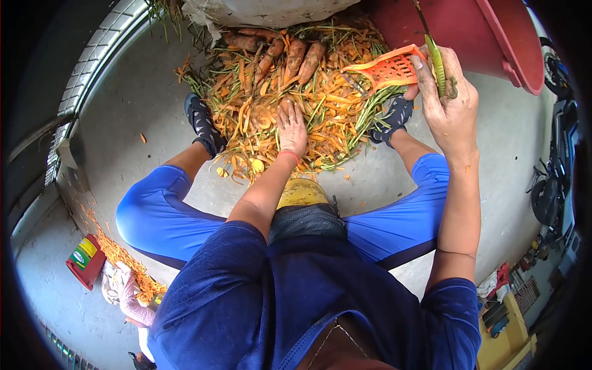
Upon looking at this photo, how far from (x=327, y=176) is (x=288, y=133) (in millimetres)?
331

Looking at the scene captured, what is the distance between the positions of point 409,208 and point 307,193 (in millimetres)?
384

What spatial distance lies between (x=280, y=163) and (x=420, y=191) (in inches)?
12.87

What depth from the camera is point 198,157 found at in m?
0.49

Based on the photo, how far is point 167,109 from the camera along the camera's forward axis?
2.016ft

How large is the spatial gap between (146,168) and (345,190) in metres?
0.99

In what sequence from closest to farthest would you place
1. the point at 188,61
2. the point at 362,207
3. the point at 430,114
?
1. the point at 430,114
2. the point at 188,61
3. the point at 362,207

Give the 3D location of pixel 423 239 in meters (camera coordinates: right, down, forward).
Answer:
(0.254, 0.108, 0.308)

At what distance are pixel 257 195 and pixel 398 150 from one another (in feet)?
1.40

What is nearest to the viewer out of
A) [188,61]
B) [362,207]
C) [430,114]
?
[430,114]

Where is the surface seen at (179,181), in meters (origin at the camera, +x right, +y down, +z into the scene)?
(-0.269, -0.009, 0.376)

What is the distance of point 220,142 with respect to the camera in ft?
2.04

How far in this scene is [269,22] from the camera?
0.36 m

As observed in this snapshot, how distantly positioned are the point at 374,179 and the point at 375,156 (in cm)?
11.0

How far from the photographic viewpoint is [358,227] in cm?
41.2

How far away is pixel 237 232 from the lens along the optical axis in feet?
0.77

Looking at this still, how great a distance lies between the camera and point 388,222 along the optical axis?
1.217 feet

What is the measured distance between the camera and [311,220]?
0.39m

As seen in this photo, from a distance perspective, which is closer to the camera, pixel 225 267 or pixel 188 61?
pixel 225 267

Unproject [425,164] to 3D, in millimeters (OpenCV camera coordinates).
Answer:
(302, -50, 369)

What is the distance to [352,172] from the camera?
0.78 m

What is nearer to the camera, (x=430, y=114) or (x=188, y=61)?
(x=430, y=114)
